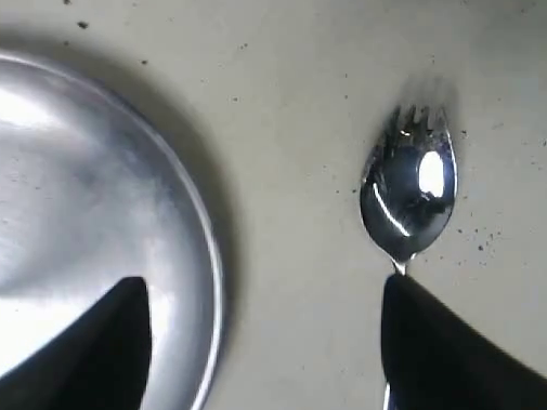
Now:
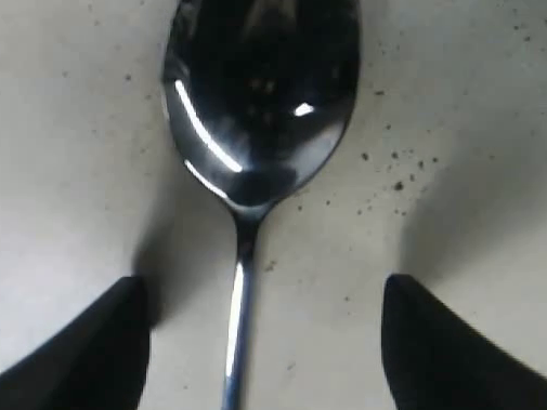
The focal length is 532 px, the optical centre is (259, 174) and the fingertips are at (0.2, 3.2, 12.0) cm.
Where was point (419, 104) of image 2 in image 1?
[487, 202]
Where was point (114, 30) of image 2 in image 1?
[333, 169]
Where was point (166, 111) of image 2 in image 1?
[358, 206]
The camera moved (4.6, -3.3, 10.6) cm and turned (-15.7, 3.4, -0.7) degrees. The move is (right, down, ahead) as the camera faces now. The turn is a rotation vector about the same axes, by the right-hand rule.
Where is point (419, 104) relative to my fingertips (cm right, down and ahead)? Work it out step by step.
In image 1: (487, 202)
Lens distortion: small
With the camera's turn undone = (487, 202) rotated by (15.7, -3.4, 0.7) degrees = (456, 58)
Parallax in y = 58 - 104 = -46 px
Pixels from centre = 58 - 174 = -116 px
Depth = (focal length * move down - pixels from centre * move ahead) / parallax = (532 * (-3.3) - (-116) * 10.6) / (-46) = (-1755.6 - (-1229.6)) / (-46) = -526 / (-46) = 11.4 cm
Right of the camera = (x - centre x) * depth / focal length = (419 - 259) * 11.4 / 532 = 3.4 cm
Down from the camera = (y - centre y) * depth / focal length = (104 - 174) * 11.4 / 532 = -1.5 cm
Offset = (right, down, depth) - fingertips = (3.4, -1.5, 11.4) - (0.2, 3.2, 12.0) = (3.2, -4.7, -0.6) cm
If I closed now, would that point be between the fingertips? no
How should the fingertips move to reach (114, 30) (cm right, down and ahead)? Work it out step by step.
In image 1: (333, 169)
Lens distortion: small
With the camera's turn undone = (333, 169) rotated by (15.7, -3.4, 0.7) degrees = (304, 20)
Parallax in x = 304 - 114 = 190 px
Pixels from centre = 304 - 259 = 45 px
Depth = (focal length * move right - pixels from centre * move ahead) / parallax = (532 * 4.6 - 45 * 10.6) / 190 = (2447.2 - 477) / 190 = 1970.2 / 190 = 10.4 cm
Right of the camera = (x - centre x) * depth / focal length = (114 - 259) * 10.4 / 532 = -2.8 cm
Down from the camera = (y - centre y) * depth / focal length = (30 - 174) * 10.4 / 532 = -2.8 cm
Offset = (right, down, depth) - fingertips = (-2.8, -2.8, 10.4) - (0.2, 3.2, 12.0) = (-3.0, -6.0, -1.6) cm
If I closed now, would that point be between the fingertips? no
